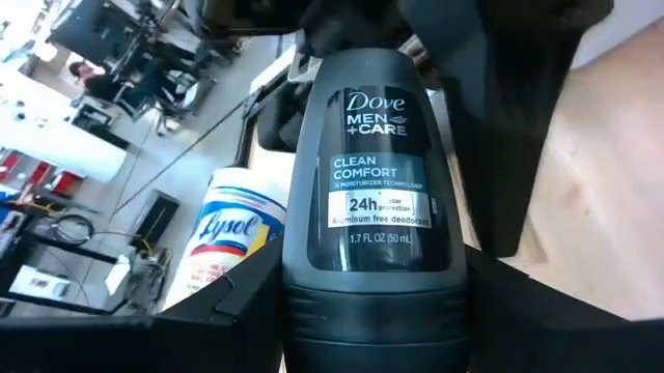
Operator: Which object lies further away from the lens, the dark grey Dove deodorant tube seen at 370,176 or the spot at pixel 102,143?
Robot: the spot at pixel 102,143
Operator: From the camera, how far is the spot at pixel 100,277?
Robot: 3.25 meters
Operator: Please report the distance between the lens and the spot at pixel 299,119.
Robot: 0.16 meters
Operator: Estimate the true distance between the spot at pixel 173,267 and the dark grey Dove deodorant tube seen at 370,176.
Robot: 2.94 meters
Operator: Does the spot at pixel 173,267 sit beyond the 1 meter mark from the camera? Reply YES or NO.
Robot: YES
Operator: depth from camera for the spot at pixel 117,126
Robot: 5.11 meters
